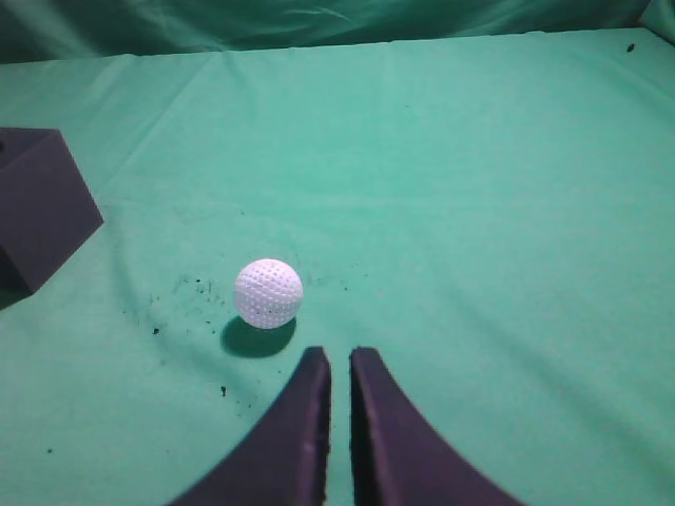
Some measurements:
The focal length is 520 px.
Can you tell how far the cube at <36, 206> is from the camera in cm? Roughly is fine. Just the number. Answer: 34
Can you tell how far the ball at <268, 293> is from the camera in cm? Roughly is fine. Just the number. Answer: 27
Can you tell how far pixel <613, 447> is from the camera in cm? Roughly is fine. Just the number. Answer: 22
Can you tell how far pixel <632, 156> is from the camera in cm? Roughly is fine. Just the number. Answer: 39
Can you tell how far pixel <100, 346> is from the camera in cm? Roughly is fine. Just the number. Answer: 30
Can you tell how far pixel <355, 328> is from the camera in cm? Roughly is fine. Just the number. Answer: 29
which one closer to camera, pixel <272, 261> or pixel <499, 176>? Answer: pixel <272, 261>
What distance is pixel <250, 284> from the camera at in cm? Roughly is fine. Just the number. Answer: 28
